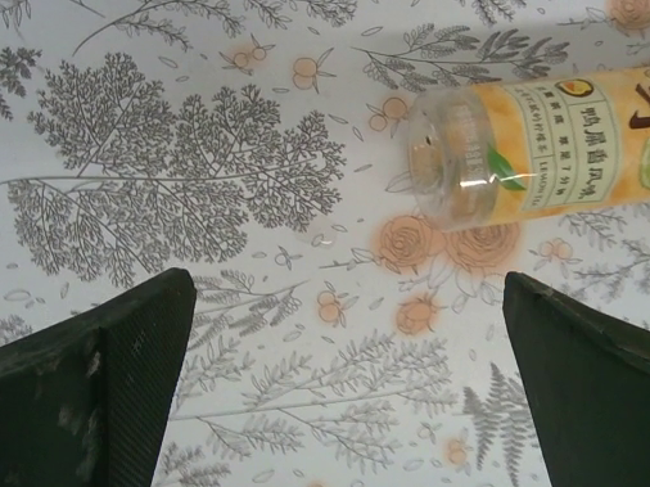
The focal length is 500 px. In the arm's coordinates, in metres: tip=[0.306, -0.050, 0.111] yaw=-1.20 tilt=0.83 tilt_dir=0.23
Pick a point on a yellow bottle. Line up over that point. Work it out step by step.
Yellow bottle: pixel (502, 152)
Where the gripper would land: (316, 243)
Gap right in the picture ≈ 0.067 m
Gap up in the picture ≈ 0.042 m
Picture right, in the arm's axes = (cos(yaw), sin(yaw)) = (cos(-1.20), sin(-1.20)) = (0.362, -0.932)
Picture up, in the arm's axes = (-sin(yaw), cos(yaw)) = (0.932, 0.362)
Move = gap right × picture right + gap up × picture up = 0.067 × (0.362, -0.932) + 0.042 × (0.932, 0.362) = (0.063, -0.047) m
Target = tip + move = (0.306, -0.050) + (0.063, -0.047) = (0.369, -0.097) m
Distance to move = √(0.063² + (-0.047)²) = 0.079 m
Already lined up (within 0.02 m)? 0.079 ≥ 0.02, so no
